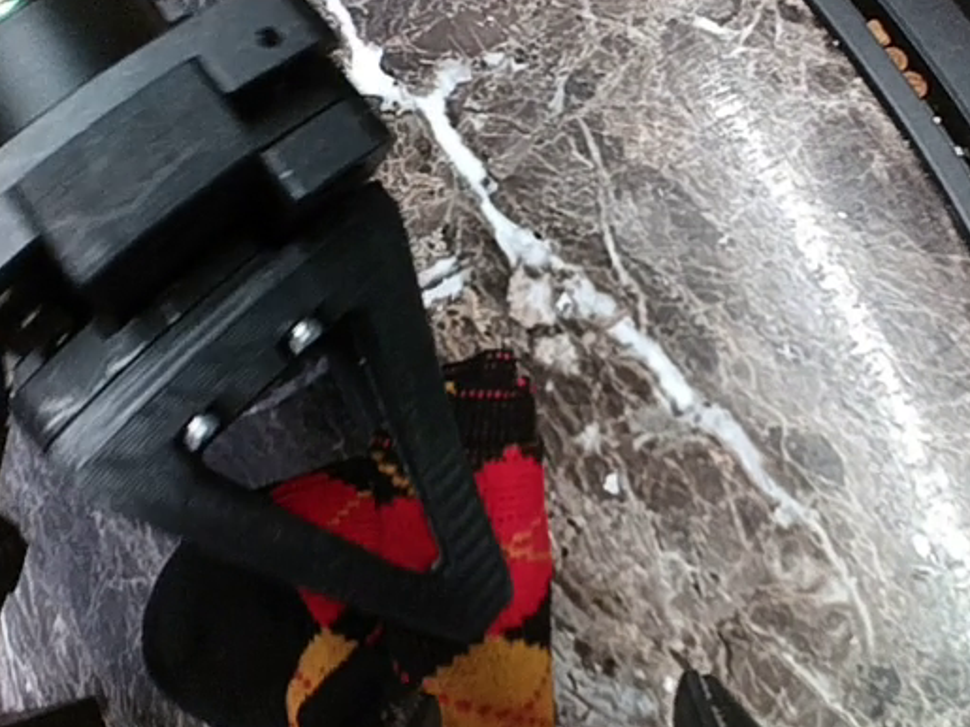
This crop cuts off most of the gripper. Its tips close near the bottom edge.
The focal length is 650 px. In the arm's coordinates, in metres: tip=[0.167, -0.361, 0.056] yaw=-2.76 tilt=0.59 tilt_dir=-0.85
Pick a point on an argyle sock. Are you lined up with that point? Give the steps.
Argyle sock: at (264, 660)
Where the gripper would land: (601, 634)
Offset right in the image ≈ -0.082 m
Offset up in the image ≈ -0.012 m
Image right, in the arm's axes = (cos(yaw), sin(yaw)) = (cos(-2.76), sin(-2.76)) = (-0.928, -0.372)
Image up, in the arm's axes = (-sin(yaw), cos(yaw)) = (0.372, -0.928)
Move = offset right × image right + offset up × image up = -0.082 × (-0.928, -0.372) + (-0.012) × (0.372, -0.928) = (0.072, 0.042) m
Goal = tip + move = (0.167, -0.361) + (0.072, 0.042) = (0.239, -0.319) m
Length of the move = √(0.072² + 0.042²) = 0.083 m
Lined up (within 0.02 m)? 0.083 ≥ 0.02, so no
